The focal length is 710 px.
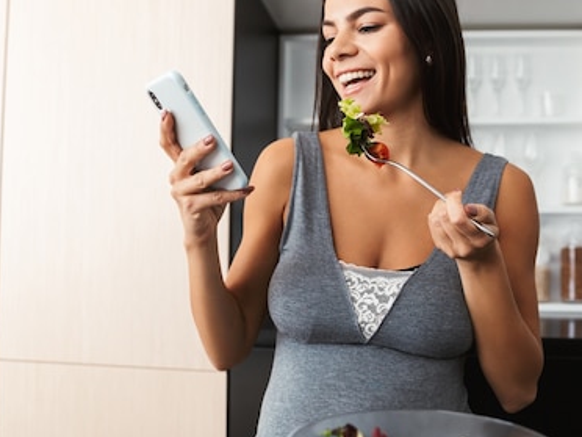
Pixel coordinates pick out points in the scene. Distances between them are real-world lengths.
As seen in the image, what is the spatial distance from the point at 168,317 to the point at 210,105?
578 millimetres

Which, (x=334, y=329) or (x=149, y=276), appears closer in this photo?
(x=334, y=329)

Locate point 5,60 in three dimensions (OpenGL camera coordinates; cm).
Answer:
(-80, 44, -204)

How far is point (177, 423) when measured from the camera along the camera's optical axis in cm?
192

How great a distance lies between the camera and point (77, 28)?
1997mm

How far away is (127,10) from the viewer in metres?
1.98

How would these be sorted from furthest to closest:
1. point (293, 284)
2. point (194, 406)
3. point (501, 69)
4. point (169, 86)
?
point (501, 69) → point (194, 406) → point (293, 284) → point (169, 86)

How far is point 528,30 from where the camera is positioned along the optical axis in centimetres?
231

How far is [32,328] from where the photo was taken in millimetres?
1999

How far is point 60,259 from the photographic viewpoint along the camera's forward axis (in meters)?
1.98

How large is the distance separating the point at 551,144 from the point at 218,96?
1.12 meters

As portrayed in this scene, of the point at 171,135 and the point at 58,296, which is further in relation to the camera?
the point at 58,296

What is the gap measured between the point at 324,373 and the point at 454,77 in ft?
1.78

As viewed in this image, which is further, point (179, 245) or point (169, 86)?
point (179, 245)

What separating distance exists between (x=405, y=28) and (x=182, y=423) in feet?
4.09

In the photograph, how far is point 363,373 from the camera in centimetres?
101

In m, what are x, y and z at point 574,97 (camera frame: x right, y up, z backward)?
(0.94, 0.40, -2.32)

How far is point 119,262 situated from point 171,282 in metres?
0.15

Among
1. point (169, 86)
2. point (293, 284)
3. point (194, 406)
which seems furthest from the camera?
point (194, 406)

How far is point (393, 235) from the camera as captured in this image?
114cm

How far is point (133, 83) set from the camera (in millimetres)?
1965

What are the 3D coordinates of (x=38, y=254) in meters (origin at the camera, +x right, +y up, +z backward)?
(-0.69, -0.10, -1.99)

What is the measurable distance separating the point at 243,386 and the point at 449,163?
0.99m
